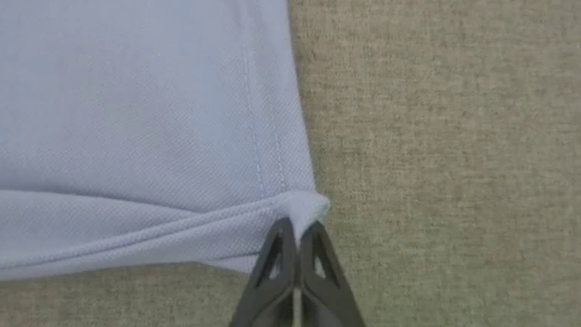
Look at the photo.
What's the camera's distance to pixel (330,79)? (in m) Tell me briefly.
From the viewpoint of this photo, pixel (330,79) is 0.124 metres away.
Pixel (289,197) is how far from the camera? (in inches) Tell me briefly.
Pixel (289,197) appears at a camera distance of 4.0 inches.
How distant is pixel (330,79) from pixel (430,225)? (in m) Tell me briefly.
Taking depth into account, pixel (430,225) and pixel (330,79) are 0.057 metres apart.
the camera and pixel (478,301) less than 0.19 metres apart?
yep
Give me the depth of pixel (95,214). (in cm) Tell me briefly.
In this image, the depth of pixel (95,214) is roughly 10.7 centimetres.
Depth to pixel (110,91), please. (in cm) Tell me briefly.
The z-distance from the camera to pixel (110,91) is 11.6 centimetres.
